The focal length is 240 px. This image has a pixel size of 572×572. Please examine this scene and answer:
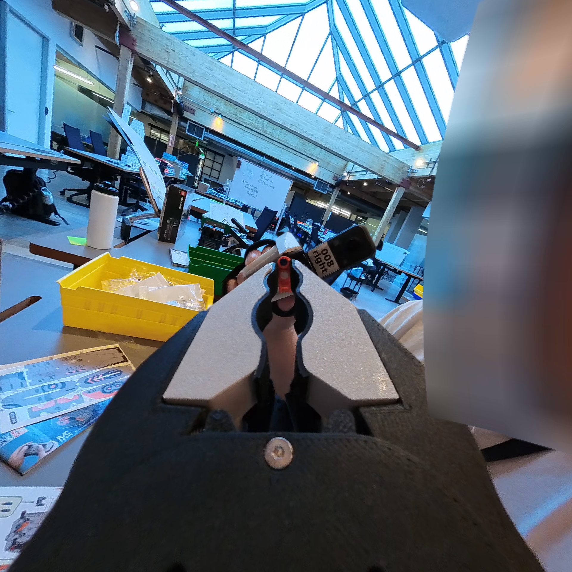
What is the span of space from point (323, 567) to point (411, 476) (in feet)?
0.07

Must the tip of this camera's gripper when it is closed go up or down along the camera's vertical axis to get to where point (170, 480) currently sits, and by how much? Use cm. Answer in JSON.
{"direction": "down", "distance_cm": 5.2}

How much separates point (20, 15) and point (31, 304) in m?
6.91

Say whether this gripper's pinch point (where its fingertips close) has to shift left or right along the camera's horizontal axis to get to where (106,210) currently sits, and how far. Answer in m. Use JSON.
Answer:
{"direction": "left", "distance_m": 0.588}

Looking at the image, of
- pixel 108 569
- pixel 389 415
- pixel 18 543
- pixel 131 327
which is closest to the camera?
pixel 108 569

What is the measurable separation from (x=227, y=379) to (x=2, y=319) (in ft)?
2.16

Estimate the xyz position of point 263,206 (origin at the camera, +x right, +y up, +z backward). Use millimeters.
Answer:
(-364, 1312, -3937)

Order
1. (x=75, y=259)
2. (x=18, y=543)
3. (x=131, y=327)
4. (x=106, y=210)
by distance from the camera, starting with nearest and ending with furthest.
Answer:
(x=18, y=543) < (x=131, y=327) < (x=75, y=259) < (x=106, y=210)

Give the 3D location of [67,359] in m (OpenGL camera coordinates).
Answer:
(-0.383, -0.128, -0.419)

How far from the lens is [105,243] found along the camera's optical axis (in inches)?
32.76

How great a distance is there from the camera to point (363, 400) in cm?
6.4

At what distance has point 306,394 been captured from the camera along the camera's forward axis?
0.241 ft

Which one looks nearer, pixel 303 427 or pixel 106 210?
pixel 303 427

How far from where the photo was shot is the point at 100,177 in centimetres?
378.0

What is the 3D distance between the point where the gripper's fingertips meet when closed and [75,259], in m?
0.87

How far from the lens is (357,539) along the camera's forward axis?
0.130 feet

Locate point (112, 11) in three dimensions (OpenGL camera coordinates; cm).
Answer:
(-321.9, 509.2, -445.1)

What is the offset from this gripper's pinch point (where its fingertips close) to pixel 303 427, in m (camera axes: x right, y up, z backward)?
(0.029, -0.238, -0.227)

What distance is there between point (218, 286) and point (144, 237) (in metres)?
0.56

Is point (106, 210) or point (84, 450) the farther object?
point (106, 210)

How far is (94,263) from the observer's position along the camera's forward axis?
0.57 meters

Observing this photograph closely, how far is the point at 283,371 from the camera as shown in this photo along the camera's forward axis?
0.39m

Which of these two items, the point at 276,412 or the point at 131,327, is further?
the point at 131,327

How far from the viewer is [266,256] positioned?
20.6cm

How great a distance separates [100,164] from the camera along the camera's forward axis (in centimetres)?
373.9

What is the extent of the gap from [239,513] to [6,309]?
2.278 ft

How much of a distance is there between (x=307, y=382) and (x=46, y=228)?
3703 millimetres
